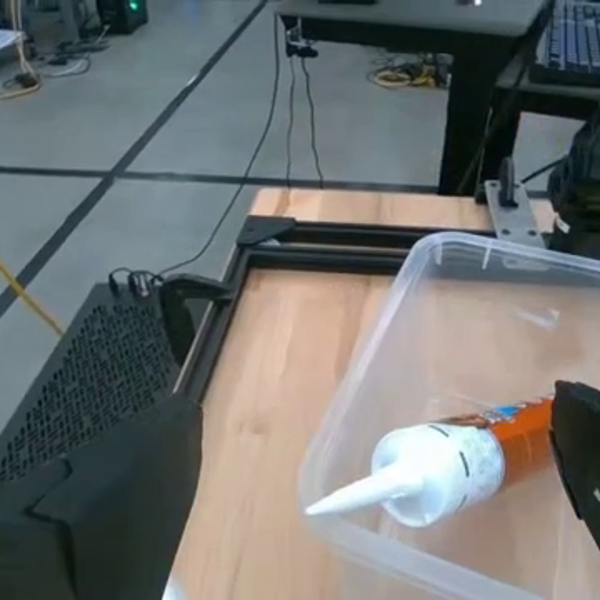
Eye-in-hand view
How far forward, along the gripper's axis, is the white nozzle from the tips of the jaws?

It's 11.1 centimetres.

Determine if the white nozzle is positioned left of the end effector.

no

